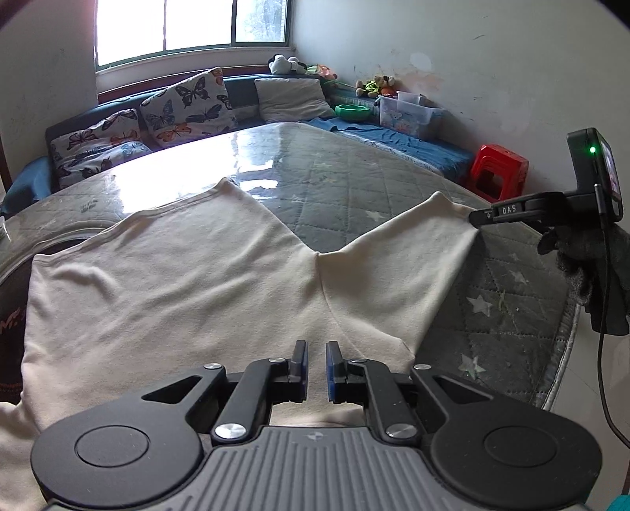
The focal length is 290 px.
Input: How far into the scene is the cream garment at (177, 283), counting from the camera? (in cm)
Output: Maybe 22.2 cm.
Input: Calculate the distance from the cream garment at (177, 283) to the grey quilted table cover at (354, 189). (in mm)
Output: Around 260 mm.
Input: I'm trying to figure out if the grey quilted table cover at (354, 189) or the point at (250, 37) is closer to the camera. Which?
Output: The grey quilted table cover at (354, 189) is in front.
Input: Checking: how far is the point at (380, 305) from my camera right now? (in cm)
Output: About 21.8 cm.
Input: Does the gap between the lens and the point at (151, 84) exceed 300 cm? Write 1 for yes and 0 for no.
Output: 0
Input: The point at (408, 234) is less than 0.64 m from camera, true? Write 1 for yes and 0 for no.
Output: 1
